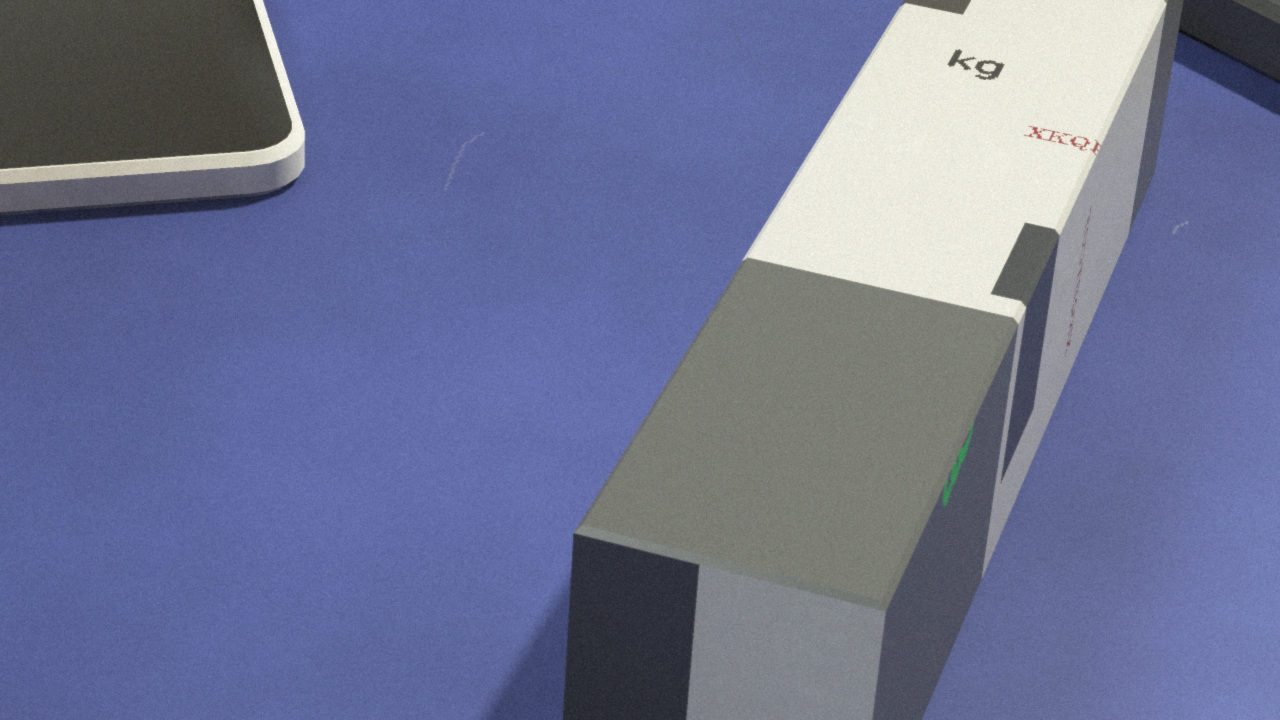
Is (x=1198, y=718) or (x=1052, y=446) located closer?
(x=1198, y=718)

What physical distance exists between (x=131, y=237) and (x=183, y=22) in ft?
0.187

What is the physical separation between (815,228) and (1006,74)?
0.181 feet

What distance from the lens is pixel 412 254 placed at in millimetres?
497

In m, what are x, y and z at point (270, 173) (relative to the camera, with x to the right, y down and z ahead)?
(-0.058, -0.029, 0.506)

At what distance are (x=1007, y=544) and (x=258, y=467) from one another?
105 millimetres

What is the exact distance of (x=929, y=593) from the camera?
390 millimetres

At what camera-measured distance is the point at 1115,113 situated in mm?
460

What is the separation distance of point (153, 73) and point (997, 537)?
0.555 ft

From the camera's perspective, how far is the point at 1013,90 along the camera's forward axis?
0.463 metres

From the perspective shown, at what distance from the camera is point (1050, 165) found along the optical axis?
0.445 metres

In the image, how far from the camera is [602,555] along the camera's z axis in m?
0.369

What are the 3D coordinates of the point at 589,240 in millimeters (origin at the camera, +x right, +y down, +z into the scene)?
(-8, -19, 504)

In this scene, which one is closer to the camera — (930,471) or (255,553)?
(930,471)

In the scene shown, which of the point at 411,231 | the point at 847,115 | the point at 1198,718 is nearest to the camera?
the point at 1198,718

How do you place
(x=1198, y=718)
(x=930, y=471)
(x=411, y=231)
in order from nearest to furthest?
(x=930, y=471) → (x=1198, y=718) → (x=411, y=231)

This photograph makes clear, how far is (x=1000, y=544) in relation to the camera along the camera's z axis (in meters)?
0.443

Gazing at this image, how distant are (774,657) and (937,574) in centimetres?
3.3

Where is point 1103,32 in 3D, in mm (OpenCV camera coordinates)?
(69, -49, 480)

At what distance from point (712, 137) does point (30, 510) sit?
5.82 inches

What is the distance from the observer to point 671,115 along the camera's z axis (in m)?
0.539

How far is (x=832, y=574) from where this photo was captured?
1.192 ft

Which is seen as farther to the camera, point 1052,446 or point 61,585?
point 1052,446
